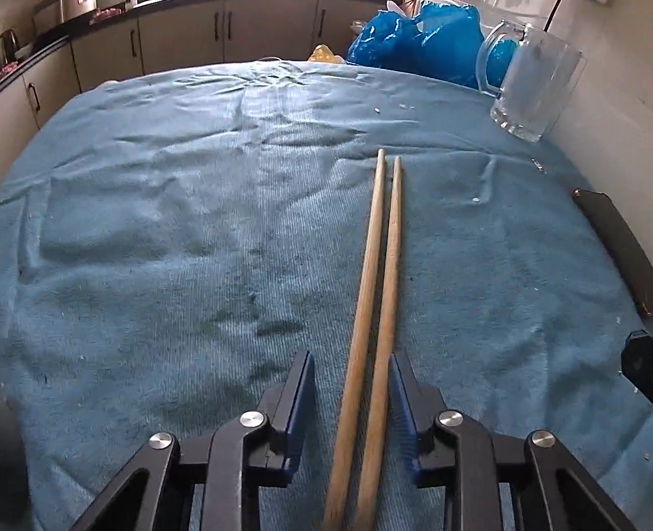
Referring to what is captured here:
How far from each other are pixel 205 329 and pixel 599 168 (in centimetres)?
57.9

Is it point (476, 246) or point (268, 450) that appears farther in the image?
point (476, 246)

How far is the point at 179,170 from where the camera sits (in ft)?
0.64

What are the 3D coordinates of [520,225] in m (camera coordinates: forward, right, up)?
(0.204, 0.149, 0.033)

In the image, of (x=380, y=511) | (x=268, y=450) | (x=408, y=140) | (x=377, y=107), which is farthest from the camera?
(x=377, y=107)

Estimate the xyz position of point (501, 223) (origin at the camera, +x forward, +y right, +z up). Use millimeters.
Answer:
(201, 128, 33)

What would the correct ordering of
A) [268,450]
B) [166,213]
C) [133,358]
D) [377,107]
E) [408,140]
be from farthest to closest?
[377,107] → [408,140] → [166,213] → [133,358] → [268,450]

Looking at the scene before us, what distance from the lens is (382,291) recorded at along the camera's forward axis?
153mm

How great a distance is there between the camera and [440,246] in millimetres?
179

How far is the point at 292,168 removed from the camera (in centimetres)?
20.6

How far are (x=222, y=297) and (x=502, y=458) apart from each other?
131 mm

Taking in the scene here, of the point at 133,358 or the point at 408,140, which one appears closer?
the point at 133,358

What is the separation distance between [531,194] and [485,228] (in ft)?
0.31

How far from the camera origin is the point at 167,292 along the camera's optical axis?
0.14 meters

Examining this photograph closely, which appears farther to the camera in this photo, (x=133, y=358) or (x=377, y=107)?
(x=377, y=107)

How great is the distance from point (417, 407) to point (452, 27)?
2.105ft

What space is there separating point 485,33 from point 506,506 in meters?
0.89

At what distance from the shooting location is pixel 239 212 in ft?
0.58

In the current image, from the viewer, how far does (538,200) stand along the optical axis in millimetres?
231

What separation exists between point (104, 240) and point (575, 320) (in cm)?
31.0

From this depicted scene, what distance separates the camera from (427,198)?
204 millimetres

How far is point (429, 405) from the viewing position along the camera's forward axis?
0.08 metres

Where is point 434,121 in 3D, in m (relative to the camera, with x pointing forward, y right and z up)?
(0.285, 0.110, 0.153)
